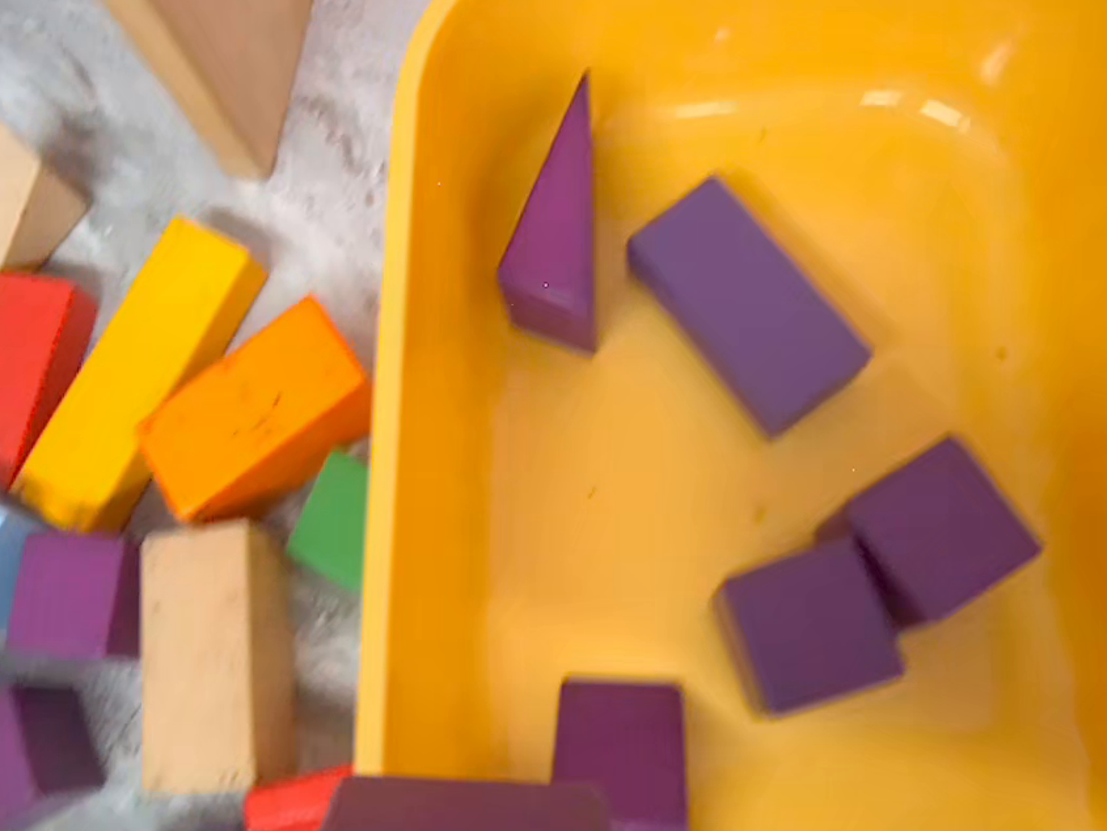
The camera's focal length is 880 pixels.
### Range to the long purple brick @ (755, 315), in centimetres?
21.8 cm

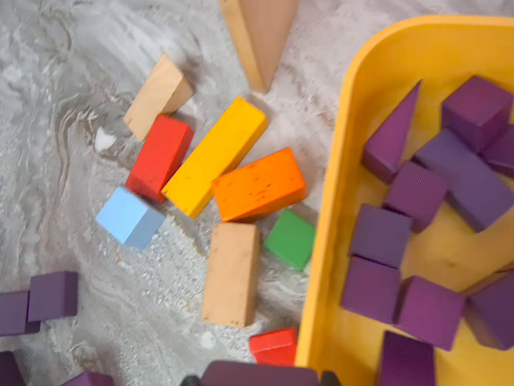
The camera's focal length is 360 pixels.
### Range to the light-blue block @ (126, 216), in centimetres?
25.3 cm

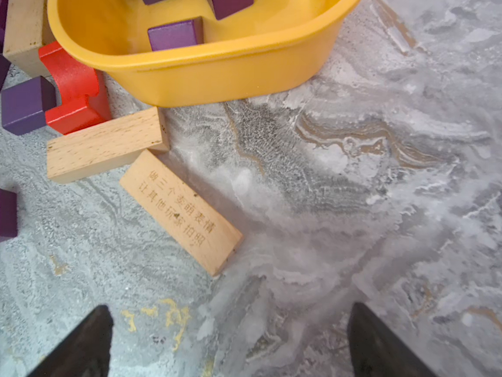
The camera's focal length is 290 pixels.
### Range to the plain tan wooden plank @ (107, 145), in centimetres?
17.9 cm

